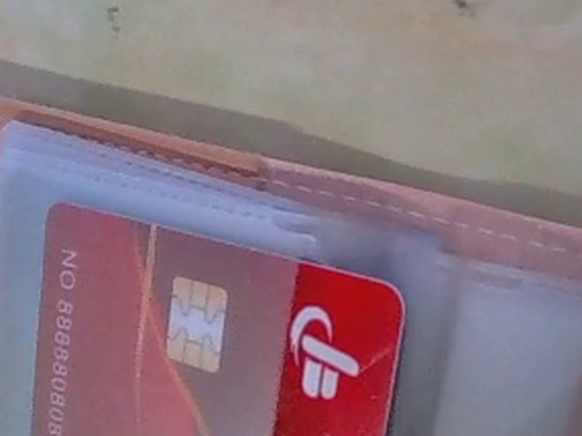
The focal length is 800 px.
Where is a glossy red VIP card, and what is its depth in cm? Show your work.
Pixel: (348, 314)
Opposite edges: (277, 419), (386, 434)
Apparent size = √((386 − 277)² + (434 − 419)²) = 110 px
Actual size ≈ 1.4 cm
Distance from the camera = focal length × actual size / apparent size = 800 × 1.4 / 110 = 10.2 cm
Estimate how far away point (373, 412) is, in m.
0.10
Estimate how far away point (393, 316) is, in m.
0.10
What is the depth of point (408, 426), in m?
0.10
